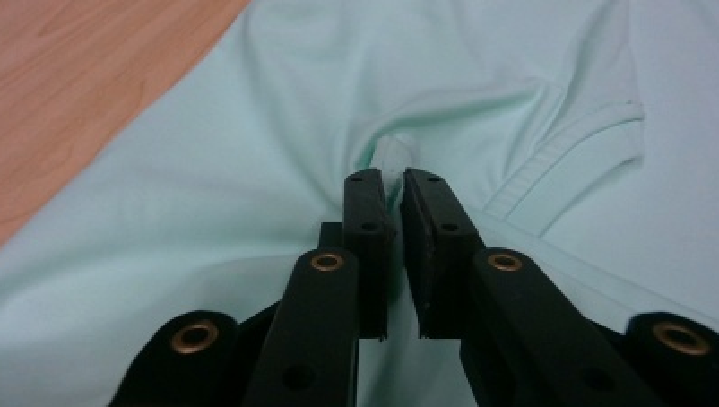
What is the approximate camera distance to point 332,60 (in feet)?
0.479

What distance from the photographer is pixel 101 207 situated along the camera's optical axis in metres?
0.112

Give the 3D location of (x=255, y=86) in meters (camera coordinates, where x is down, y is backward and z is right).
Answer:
(-0.043, -0.142, -0.038)

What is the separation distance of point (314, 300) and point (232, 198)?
0.058 metres

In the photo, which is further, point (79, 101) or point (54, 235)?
point (79, 101)

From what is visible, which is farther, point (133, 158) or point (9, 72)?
point (9, 72)

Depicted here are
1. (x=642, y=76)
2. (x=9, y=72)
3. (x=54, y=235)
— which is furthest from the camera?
(x=9, y=72)

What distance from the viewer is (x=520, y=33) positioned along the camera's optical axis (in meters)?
0.151

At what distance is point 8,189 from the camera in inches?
5.44

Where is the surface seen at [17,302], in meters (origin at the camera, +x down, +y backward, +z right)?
(0.026, -0.102, -0.090)

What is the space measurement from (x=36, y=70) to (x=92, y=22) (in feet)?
0.105

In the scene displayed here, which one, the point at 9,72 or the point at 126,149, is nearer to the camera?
the point at 126,149

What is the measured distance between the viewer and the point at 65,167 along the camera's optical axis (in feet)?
0.463

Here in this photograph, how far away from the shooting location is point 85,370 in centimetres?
9.5

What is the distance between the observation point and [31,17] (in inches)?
6.92

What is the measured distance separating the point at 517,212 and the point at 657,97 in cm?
7.7

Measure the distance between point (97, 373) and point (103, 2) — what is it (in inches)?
6.60

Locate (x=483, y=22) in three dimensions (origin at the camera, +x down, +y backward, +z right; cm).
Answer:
(-7.3, -15.6, 5.0)

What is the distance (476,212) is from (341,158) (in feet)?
0.138

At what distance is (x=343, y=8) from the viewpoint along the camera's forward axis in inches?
6.38

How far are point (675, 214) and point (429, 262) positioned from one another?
0.291ft

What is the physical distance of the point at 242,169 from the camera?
0.401 ft

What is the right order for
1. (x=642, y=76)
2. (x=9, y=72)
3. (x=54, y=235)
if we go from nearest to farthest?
(x=54, y=235)
(x=642, y=76)
(x=9, y=72)
